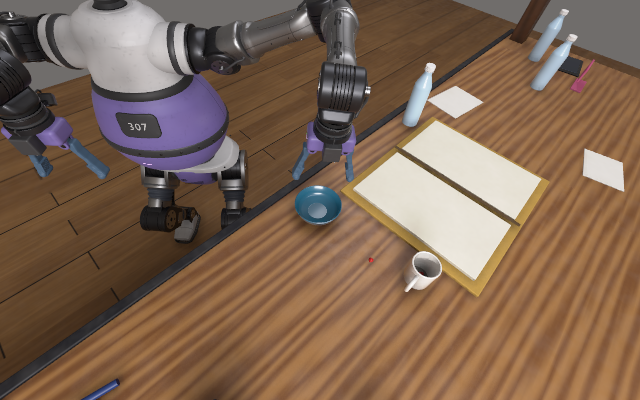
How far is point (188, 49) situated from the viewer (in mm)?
756

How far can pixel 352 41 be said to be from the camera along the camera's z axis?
503 millimetres

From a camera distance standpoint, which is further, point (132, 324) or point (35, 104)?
point (132, 324)

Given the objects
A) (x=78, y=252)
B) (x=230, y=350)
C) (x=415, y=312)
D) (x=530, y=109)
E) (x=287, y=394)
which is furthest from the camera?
(x=78, y=252)

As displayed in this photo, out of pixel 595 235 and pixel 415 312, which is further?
pixel 595 235

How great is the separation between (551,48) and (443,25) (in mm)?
2344

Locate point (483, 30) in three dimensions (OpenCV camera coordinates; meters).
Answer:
(2.087, -2.164, 3.696)

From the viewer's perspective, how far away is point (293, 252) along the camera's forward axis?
82.8 centimetres

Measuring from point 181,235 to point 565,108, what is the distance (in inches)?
80.71

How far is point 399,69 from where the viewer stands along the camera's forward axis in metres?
2.962

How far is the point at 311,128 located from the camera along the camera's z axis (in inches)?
20.34

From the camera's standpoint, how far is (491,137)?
1205mm

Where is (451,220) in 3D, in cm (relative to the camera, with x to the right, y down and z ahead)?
(41.1, 6.4, 90.5)

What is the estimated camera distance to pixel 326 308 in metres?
0.740

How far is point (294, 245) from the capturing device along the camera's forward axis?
2.761 feet

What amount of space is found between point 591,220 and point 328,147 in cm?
103.2

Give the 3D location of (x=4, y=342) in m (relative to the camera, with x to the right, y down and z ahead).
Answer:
(-1.403, 0.634, 1.288)

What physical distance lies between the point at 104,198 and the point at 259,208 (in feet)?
4.709

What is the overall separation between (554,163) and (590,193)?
6.26 inches

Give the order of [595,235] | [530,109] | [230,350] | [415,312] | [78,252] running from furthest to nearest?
1. [78,252]
2. [530,109]
3. [595,235]
4. [415,312]
5. [230,350]

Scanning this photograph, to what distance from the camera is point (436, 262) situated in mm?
757

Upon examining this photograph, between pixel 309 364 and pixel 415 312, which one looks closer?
pixel 309 364

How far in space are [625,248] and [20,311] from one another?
2.453m
